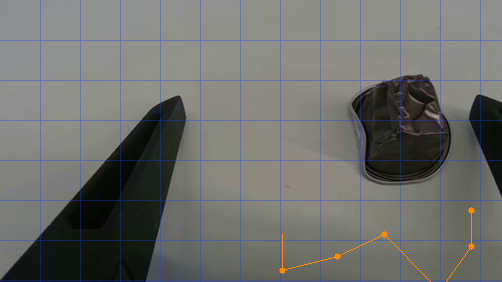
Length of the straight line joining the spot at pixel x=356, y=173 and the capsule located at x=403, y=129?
0.03 m
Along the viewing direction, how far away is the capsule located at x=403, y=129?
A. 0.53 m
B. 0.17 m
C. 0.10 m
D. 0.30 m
C. 0.10 m
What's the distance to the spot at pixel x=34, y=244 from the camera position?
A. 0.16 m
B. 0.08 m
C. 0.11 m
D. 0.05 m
B. 0.08 m
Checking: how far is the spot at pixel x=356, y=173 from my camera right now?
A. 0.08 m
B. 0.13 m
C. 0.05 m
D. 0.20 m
B. 0.13 m
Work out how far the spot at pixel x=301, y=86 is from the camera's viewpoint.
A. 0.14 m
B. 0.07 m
A. 0.14 m
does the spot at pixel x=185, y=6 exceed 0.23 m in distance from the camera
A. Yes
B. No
B. No
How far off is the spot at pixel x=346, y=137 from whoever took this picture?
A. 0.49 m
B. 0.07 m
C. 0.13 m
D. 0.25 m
C. 0.13 m
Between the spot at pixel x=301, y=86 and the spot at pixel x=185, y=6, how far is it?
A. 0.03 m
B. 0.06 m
B. 0.06 m
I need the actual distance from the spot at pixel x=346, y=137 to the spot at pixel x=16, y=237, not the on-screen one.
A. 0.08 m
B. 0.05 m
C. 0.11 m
C. 0.11 m
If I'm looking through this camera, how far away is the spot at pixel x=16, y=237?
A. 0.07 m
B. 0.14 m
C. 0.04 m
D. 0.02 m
B. 0.14 m
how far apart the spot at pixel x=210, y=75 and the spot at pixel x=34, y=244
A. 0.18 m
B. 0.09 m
B. 0.09 m
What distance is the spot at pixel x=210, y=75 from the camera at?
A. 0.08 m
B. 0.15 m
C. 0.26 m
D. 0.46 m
B. 0.15 m
